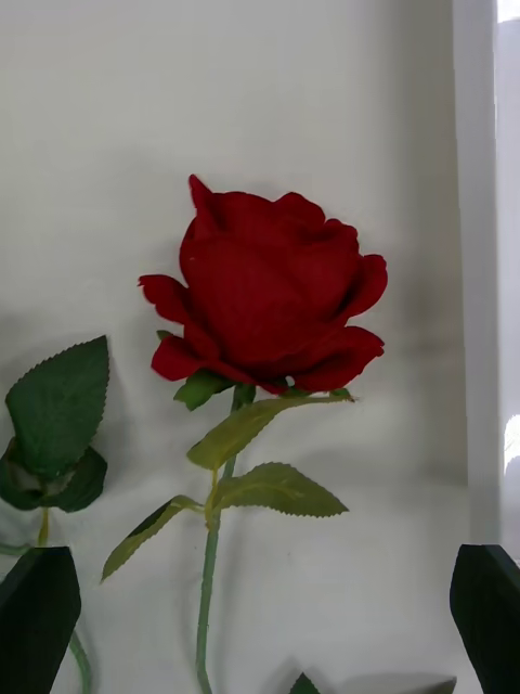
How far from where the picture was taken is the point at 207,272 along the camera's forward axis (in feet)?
0.449

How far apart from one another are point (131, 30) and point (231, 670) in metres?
0.327

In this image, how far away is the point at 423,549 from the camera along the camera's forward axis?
0.221 metres

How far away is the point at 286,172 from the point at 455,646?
0.265m

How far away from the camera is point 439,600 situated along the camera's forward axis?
0.228 meters

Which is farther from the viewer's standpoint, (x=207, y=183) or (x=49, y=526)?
(x=49, y=526)

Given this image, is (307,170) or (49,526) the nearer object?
(307,170)

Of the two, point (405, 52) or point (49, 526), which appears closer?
point (405, 52)

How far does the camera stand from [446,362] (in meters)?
0.200

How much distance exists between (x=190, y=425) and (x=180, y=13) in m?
0.180

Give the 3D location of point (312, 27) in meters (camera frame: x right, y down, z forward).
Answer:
(0.024, -0.131, 0.172)

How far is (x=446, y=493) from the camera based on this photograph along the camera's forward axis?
0.702 feet

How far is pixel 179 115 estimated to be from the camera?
18.1 centimetres

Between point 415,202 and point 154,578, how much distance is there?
0.760 feet

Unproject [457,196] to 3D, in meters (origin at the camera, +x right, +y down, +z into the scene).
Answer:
(0.088, -0.066, 0.184)

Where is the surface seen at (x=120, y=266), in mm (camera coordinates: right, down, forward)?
(-61, -38, 196)

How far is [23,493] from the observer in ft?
0.683

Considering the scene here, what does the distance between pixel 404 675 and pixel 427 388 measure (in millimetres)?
170

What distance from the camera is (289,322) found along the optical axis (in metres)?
0.138

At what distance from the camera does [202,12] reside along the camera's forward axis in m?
0.172
